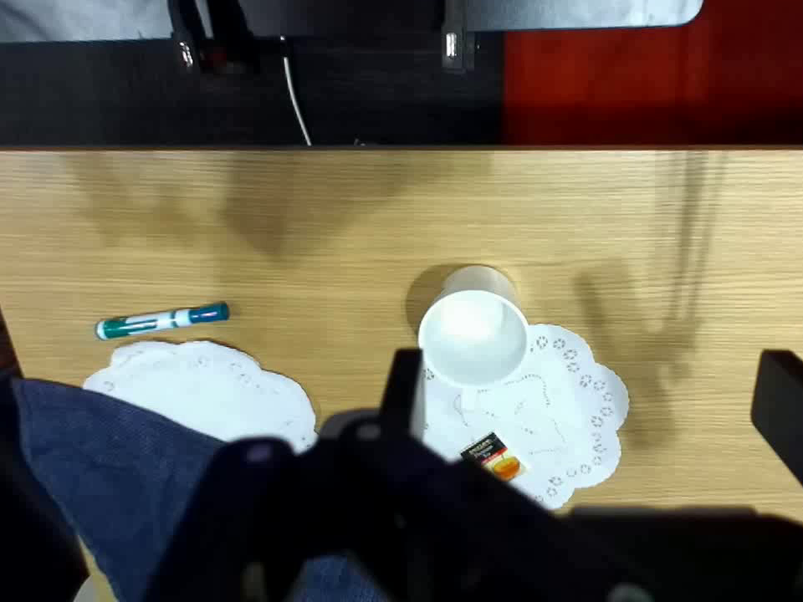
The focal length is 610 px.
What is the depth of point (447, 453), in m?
0.688
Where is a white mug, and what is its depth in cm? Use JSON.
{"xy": [473, 327], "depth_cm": 59.4}
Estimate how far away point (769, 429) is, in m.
0.152
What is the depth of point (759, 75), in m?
1.239
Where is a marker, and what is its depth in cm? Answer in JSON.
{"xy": [130, 324], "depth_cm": 60.2}
